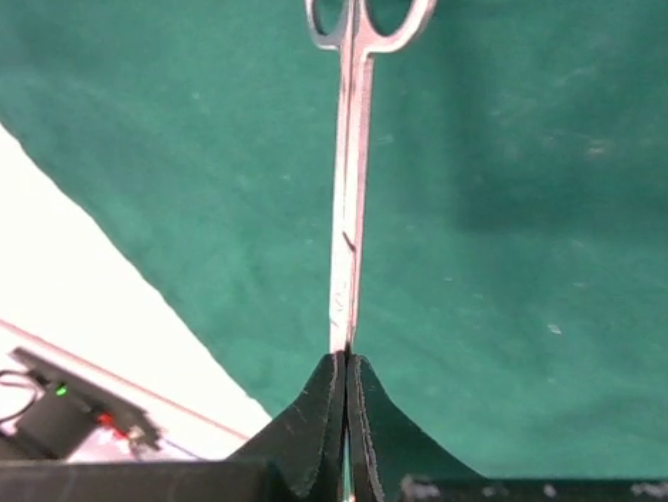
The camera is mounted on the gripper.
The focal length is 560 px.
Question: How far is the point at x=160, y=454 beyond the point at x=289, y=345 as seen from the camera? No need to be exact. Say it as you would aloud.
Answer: thirty-one centimetres

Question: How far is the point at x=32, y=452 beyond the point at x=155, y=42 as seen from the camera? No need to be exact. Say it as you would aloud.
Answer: thirty-two centimetres

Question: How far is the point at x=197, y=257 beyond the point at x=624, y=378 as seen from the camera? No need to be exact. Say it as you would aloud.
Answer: nine centimetres

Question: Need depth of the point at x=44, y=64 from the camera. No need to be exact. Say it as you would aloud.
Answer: twenty-two centimetres

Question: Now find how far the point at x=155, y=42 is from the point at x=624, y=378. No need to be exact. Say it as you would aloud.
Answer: eighteen centimetres

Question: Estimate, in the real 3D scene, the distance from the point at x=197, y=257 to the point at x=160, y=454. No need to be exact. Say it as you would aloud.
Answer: forty centimetres

